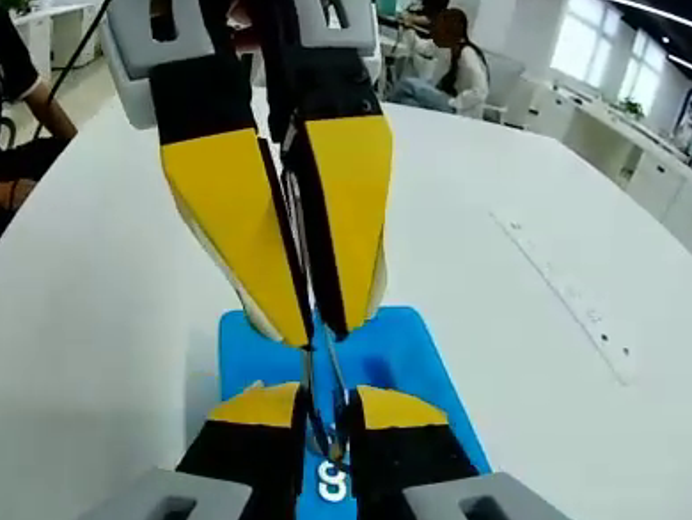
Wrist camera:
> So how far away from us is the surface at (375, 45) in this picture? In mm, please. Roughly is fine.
90 mm.
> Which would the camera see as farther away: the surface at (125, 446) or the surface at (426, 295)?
The surface at (426, 295).
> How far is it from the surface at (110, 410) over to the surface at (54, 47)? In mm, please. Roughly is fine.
4269 mm.
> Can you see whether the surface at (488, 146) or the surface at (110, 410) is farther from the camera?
The surface at (488, 146).
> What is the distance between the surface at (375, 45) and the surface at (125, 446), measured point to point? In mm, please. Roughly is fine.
226 mm.
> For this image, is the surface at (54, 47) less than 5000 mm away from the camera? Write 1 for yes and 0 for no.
1
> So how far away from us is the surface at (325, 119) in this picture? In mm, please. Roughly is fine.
80 mm.
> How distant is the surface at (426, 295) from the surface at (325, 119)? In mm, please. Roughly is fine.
269 mm.
